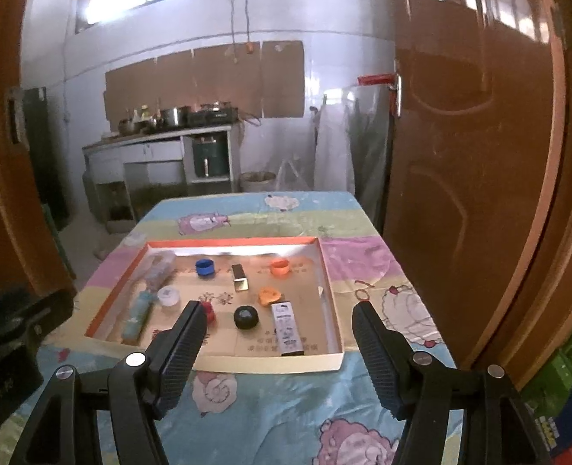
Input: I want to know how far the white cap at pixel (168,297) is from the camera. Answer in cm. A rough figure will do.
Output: about 32 centimeters
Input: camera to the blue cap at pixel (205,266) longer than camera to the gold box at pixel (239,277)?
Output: yes
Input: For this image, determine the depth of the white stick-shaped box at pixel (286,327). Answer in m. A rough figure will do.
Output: about 0.29 meters
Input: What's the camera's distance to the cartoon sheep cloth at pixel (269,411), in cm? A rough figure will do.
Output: about 21 centimeters
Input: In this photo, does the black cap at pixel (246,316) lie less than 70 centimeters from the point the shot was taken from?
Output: yes
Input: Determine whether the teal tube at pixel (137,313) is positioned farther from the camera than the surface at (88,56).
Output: no
